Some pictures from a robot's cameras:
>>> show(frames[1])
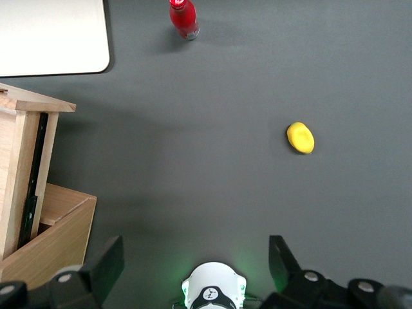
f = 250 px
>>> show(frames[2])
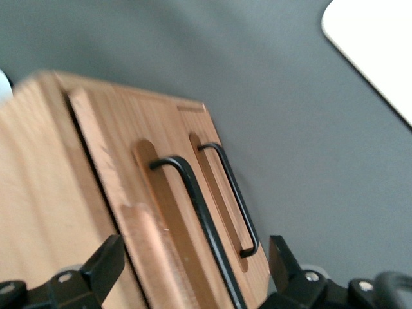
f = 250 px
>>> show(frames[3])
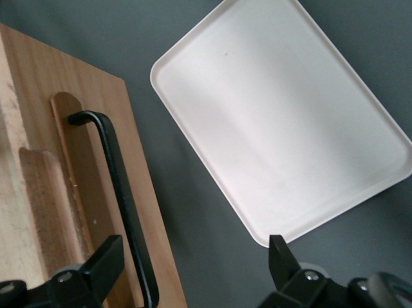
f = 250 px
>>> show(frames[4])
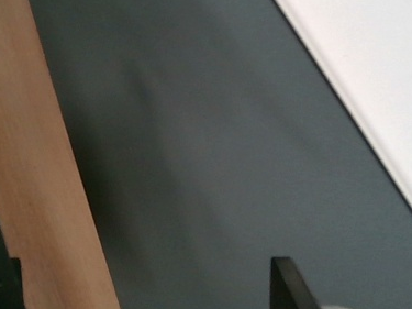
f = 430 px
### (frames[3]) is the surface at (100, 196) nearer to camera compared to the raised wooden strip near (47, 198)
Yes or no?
no

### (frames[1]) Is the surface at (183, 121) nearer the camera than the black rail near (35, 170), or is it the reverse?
the black rail near (35, 170)

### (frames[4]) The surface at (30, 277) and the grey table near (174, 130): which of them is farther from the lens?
the grey table near (174, 130)

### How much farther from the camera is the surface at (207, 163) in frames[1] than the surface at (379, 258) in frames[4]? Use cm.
30.5 centimeters

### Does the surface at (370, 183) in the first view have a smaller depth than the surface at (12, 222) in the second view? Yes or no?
no

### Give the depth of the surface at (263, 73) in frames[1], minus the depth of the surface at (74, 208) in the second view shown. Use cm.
43.6 centimeters

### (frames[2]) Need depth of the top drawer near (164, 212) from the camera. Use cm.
roughly 20.4 centimeters

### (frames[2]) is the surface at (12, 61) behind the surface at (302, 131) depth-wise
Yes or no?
yes

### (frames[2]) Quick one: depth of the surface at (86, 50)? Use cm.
roughly 53.8 centimeters

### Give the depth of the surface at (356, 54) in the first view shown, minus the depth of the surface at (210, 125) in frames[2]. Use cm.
16.1 centimeters

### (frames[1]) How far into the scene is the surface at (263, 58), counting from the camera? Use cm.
roughly 60.8 centimeters

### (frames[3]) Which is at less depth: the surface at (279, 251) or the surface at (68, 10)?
the surface at (279, 251)

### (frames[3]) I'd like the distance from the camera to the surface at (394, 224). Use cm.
roughly 36.2 centimeters

